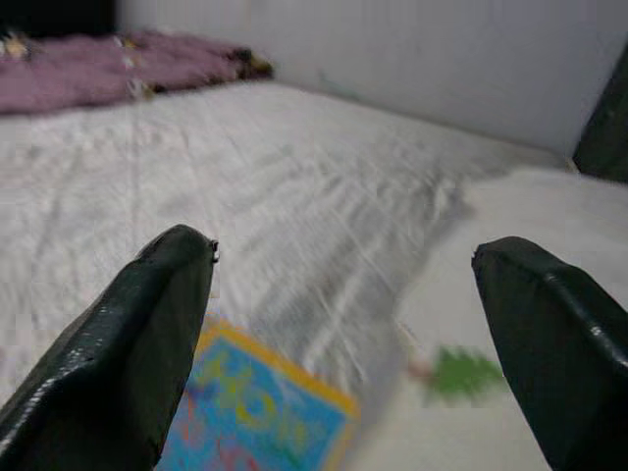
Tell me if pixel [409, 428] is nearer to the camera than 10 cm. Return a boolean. False
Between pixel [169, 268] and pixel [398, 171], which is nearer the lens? Pixel [169, 268]
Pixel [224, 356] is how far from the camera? 35.5 cm
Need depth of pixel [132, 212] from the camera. 55.1 cm
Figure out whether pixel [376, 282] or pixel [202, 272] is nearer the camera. Pixel [202, 272]
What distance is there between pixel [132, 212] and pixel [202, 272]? 50.8 cm
